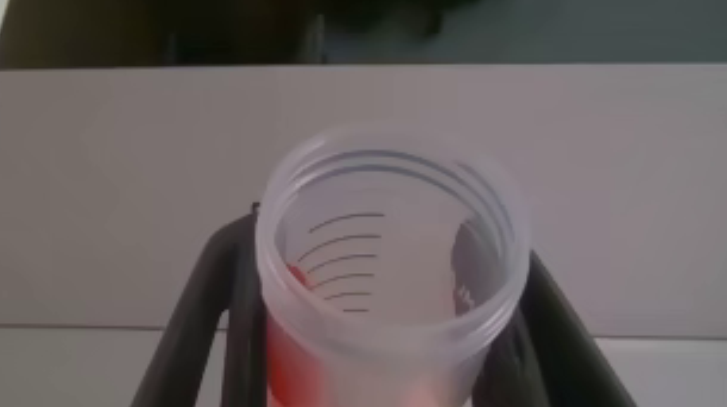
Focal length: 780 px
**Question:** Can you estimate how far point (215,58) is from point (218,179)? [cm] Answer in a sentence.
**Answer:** distance from point (218,179) to point (215,58) is roughly 246.9 cm

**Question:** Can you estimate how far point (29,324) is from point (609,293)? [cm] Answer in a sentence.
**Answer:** distance from point (609,293) to point (29,324) is roughly 91.5 cm

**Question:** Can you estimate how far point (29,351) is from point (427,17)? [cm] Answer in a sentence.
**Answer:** distance from point (427,17) to point (29,351) is roughly 326.5 cm

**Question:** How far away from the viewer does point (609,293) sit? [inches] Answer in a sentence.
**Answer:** Looking through the camera, point (609,293) is about 48.3 in away.

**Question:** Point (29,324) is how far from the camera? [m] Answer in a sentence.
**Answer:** The distance from the camera to point (29,324) is 1.187 m.

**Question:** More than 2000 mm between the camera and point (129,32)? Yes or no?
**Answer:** yes

